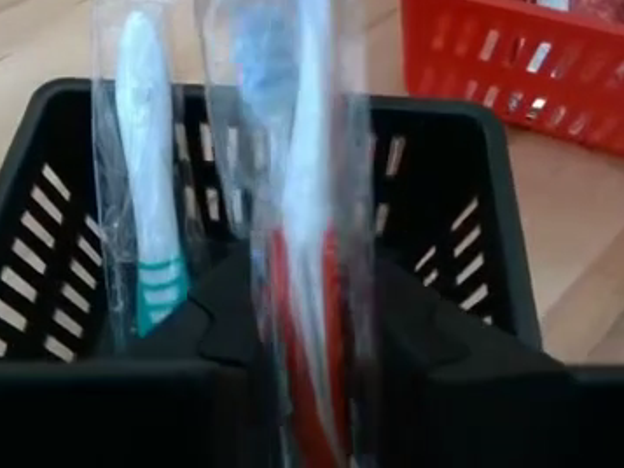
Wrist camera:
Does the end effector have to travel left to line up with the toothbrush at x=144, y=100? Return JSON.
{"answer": true}
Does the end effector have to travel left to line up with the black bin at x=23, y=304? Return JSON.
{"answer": true}
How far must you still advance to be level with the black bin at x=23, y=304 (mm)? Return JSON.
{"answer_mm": 15}
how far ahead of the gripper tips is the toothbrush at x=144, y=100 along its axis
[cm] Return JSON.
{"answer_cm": 2.5}
